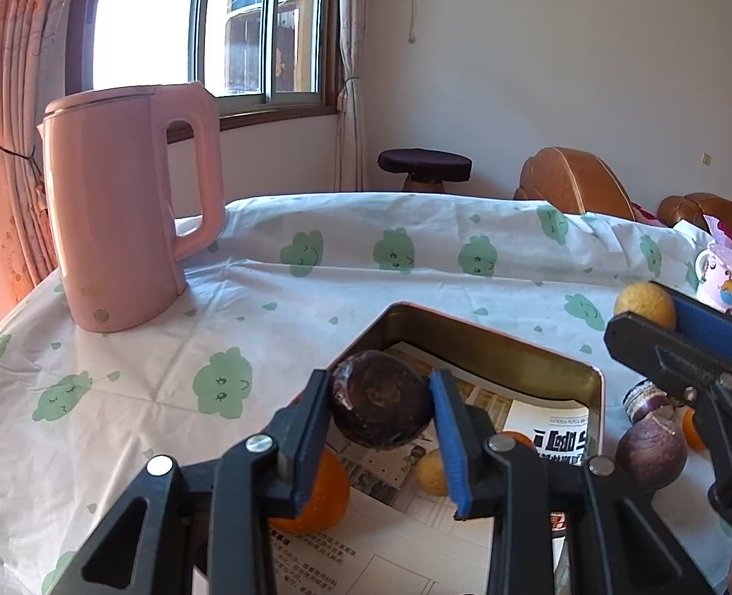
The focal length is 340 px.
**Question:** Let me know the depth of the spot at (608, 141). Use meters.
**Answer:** It's about 1.796m away.

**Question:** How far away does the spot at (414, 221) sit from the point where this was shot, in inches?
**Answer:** The camera is 14.4in from the spot at (414, 221).

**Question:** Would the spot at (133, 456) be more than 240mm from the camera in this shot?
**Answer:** No

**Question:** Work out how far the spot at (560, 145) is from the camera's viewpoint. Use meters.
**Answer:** Its depth is about 1.964m.

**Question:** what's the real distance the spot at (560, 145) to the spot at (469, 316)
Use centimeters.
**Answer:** Somewhere around 238.9cm.

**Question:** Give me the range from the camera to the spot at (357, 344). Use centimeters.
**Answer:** Estimated at 19.5cm.

